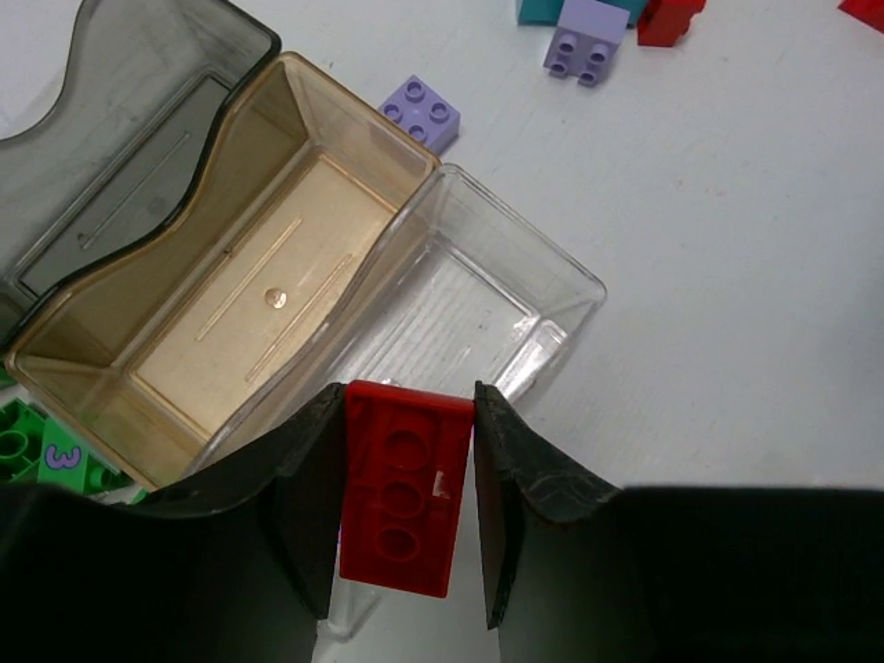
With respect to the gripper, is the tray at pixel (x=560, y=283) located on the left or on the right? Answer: For the tray, it's right.
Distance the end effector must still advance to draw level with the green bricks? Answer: 2.0cm or so.
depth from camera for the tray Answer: 22.4cm from the camera.
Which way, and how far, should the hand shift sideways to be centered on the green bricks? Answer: I'd say 15.1cm left.
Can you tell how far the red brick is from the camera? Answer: Roughly 13.9cm from the viewpoint.
